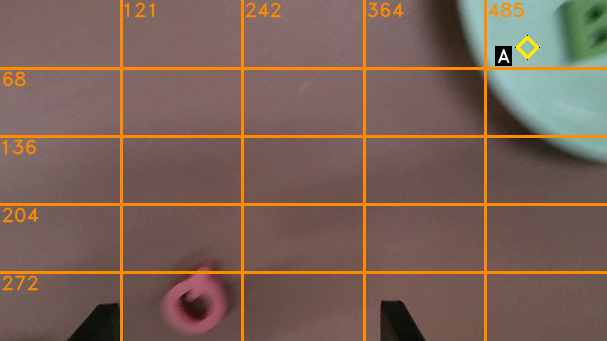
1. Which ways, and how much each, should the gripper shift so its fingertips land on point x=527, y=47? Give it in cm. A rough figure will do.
right 13 centimeters, then up 10 centimeters, then forward 6 centimeters
